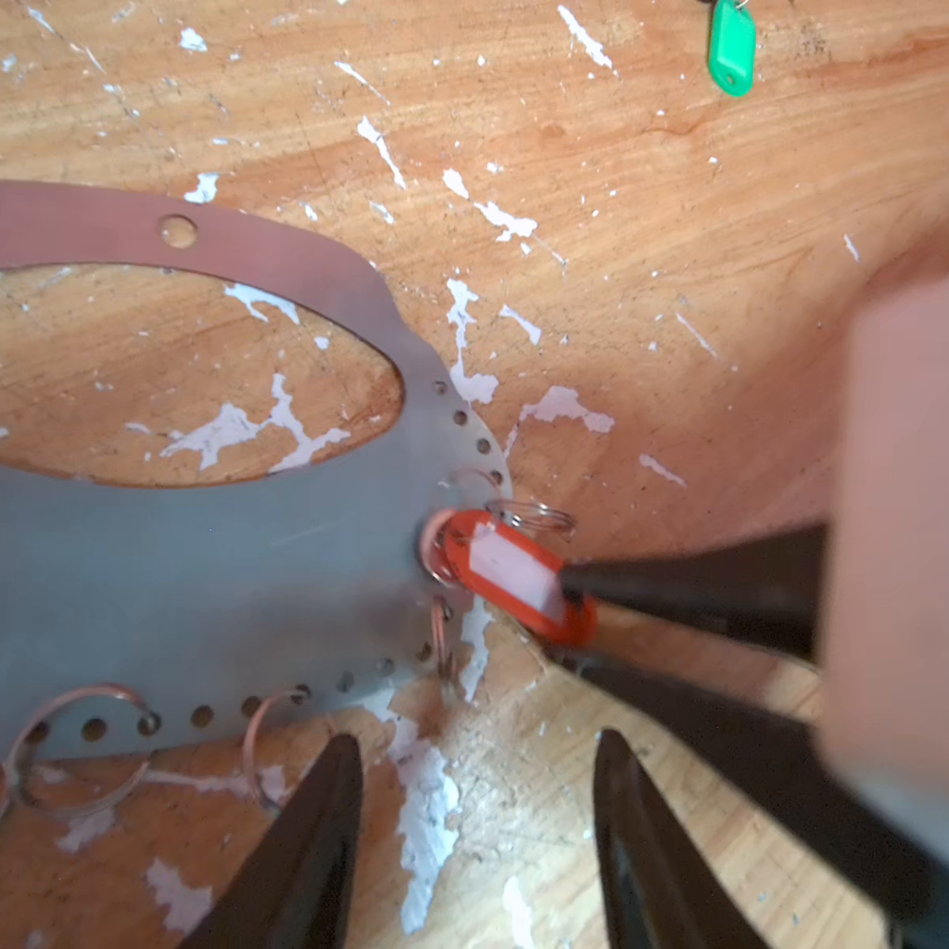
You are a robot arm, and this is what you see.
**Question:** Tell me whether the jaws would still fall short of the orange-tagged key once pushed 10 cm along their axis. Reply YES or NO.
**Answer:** NO

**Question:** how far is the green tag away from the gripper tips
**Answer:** 28.5 cm

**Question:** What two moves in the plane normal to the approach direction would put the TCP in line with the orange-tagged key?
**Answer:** Right by 0.9 cm; up by 0.4 cm

